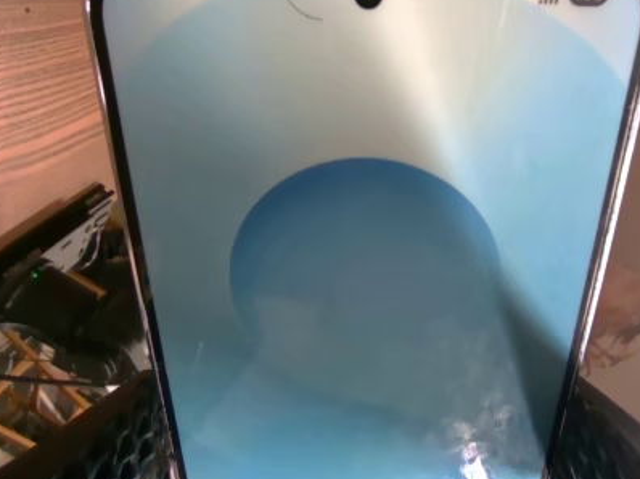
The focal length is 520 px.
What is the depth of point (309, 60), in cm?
6.8
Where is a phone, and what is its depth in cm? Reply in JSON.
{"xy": [370, 95], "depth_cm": 6.9}
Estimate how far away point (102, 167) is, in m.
0.569
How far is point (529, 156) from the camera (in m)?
0.072
